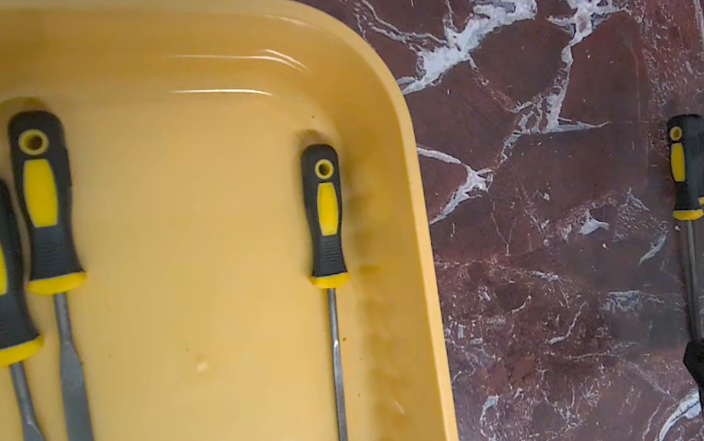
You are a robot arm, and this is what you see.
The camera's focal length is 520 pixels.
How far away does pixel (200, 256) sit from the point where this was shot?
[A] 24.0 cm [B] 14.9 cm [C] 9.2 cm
[A] 24.0 cm
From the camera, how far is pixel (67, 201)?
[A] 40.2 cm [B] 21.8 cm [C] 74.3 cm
[B] 21.8 cm
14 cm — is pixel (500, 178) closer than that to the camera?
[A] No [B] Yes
[A] No
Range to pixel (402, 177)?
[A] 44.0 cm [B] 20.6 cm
[B] 20.6 cm
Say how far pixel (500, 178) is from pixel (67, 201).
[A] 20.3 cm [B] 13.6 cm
[A] 20.3 cm
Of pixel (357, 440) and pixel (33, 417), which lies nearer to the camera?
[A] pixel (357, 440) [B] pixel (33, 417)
[B] pixel (33, 417)
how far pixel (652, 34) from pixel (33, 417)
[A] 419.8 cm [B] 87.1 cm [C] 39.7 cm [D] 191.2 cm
[C] 39.7 cm
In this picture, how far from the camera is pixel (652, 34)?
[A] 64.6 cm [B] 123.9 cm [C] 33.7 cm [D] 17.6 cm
[C] 33.7 cm
